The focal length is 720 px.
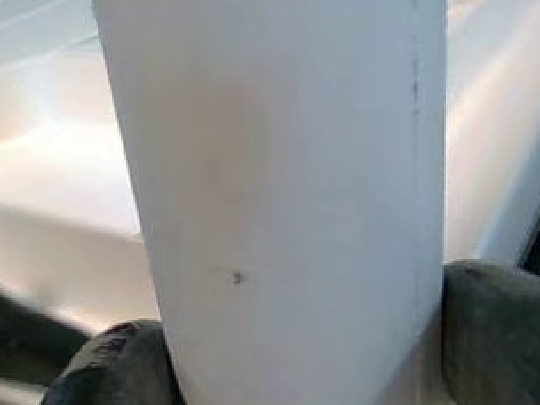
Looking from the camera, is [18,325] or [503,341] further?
[18,325]

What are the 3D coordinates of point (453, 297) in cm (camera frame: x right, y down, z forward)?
(2.3, 1.2, 8.9)

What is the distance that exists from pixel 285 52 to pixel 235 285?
0.025 metres

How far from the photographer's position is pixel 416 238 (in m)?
0.082

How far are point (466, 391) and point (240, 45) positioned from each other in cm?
4.7

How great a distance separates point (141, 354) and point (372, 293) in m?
0.028

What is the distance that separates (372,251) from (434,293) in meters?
0.014

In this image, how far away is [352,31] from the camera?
0.233 feet

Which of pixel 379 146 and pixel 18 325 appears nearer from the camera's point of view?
pixel 379 146

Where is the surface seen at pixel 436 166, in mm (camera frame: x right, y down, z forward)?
(19, -4, 83)

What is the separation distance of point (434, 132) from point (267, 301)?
2.6 centimetres

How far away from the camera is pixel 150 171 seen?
77mm

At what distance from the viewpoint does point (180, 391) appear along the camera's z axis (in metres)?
0.087

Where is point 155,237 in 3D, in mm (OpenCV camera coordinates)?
(-13, 4, 81)

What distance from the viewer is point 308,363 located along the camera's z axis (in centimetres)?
8.2

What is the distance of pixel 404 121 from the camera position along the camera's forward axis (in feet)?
0.250

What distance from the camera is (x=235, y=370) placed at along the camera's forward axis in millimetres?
82

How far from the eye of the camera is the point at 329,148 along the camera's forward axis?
74mm

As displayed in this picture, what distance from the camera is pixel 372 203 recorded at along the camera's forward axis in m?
0.077
